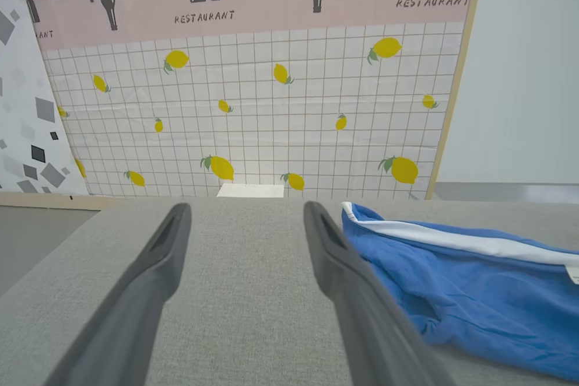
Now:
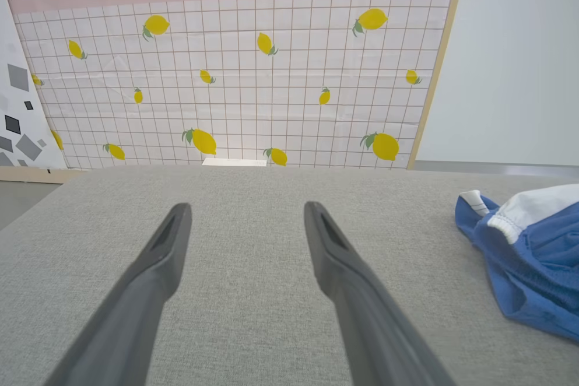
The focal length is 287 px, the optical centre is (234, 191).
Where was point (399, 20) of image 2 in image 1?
[413, 47]
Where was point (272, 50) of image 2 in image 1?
[288, 79]
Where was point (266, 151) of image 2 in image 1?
[283, 176]
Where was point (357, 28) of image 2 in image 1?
[371, 56]
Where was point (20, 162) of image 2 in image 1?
[43, 189]
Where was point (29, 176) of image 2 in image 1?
[52, 202]
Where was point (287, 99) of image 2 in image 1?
[304, 126]
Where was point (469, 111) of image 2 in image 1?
[488, 131]
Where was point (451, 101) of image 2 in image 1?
[469, 123]
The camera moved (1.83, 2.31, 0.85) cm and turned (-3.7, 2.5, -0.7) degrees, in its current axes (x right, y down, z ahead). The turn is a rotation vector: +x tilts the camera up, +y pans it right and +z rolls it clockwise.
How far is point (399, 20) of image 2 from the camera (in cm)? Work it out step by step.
Match in image 1: (413, 47)
Lens distortion: small
Corrected for the turn = (413, 47) rotated by (3.7, -2.5, 0.7) degrees = (404, 29)
Disparity in y = 29 - 20 = 9 px, too small to triangulate
Estimated depth ≈ 72.2 cm
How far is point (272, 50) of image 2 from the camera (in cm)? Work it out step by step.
Match in image 1: (288, 79)
Lens distortion: small
Corrected for the turn = (288, 79) rotated by (3.7, -2.5, 0.7) degrees = (278, 59)
Disparity in y = 59 - 50 = 9 px, too small to triangulate
Estimated depth ≈ 80.6 cm
